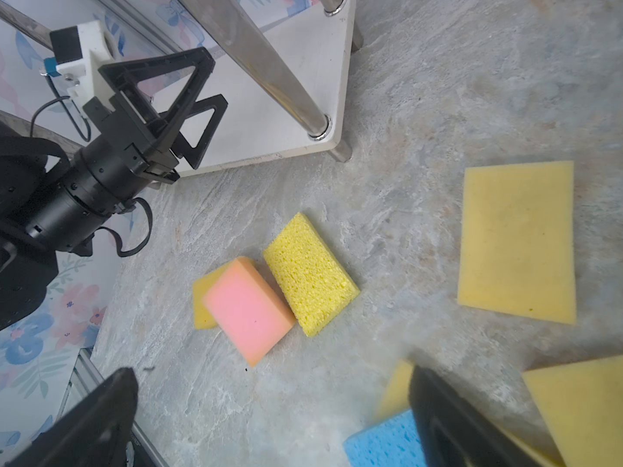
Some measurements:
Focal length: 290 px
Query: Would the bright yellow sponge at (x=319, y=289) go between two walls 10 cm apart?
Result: yes
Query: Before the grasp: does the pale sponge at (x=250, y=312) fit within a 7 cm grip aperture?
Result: no
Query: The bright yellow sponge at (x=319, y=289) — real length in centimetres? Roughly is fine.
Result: 12 cm
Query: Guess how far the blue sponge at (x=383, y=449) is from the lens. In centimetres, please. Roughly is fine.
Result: 24 cm
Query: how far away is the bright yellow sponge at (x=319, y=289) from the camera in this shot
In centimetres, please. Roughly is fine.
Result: 33 cm
